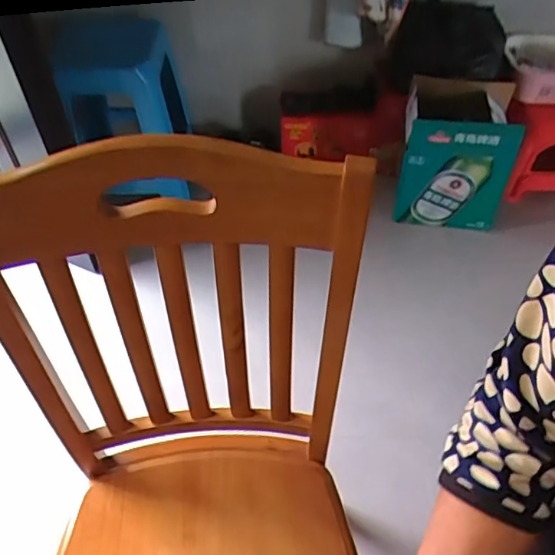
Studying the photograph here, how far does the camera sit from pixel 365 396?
1502 mm

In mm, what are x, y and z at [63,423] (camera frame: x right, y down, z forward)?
(-274, 187, 724)

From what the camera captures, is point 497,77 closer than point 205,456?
No

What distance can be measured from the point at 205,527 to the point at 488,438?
50.1cm

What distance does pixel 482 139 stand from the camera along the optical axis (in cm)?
146.7

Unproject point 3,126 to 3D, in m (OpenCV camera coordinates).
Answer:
(-0.600, -0.331, 1.239)

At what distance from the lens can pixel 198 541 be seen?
0.731 metres

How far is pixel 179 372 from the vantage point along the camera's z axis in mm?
737

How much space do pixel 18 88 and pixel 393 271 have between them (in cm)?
103.1

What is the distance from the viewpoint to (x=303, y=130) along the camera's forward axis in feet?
5.625

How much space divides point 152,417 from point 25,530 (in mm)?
553

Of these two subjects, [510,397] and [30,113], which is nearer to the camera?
[510,397]

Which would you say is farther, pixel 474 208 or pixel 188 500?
pixel 474 208

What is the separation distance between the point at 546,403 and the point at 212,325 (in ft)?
1.459

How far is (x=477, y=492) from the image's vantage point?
1.151 ft

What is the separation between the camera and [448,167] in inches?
60.71

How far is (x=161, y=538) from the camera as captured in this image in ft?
2.390

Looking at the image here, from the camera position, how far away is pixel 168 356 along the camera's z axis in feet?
2.351

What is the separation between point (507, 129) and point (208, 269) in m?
1.148

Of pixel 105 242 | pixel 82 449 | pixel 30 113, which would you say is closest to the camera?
pixel 105 242

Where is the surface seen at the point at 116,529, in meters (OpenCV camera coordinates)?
(-0.211, 0.329, 0.739)

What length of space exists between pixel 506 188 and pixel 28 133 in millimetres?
1298

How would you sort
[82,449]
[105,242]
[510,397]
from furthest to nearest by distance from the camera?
1. [82,449]
2. [105,242]
3. [510,397]
